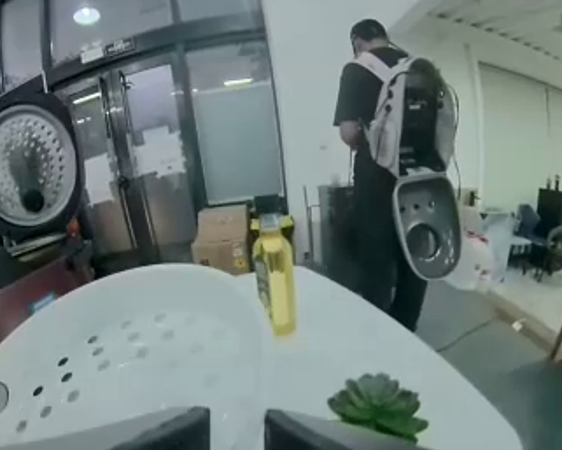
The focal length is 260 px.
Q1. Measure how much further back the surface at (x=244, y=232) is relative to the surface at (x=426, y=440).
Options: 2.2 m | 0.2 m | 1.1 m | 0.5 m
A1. 2.2 m

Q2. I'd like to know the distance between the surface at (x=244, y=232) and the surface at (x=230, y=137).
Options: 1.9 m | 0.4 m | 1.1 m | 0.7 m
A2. 1.1 m

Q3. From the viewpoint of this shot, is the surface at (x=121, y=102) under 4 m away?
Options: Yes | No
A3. Yes

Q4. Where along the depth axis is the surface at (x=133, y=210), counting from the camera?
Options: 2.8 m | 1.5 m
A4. 2.8 m

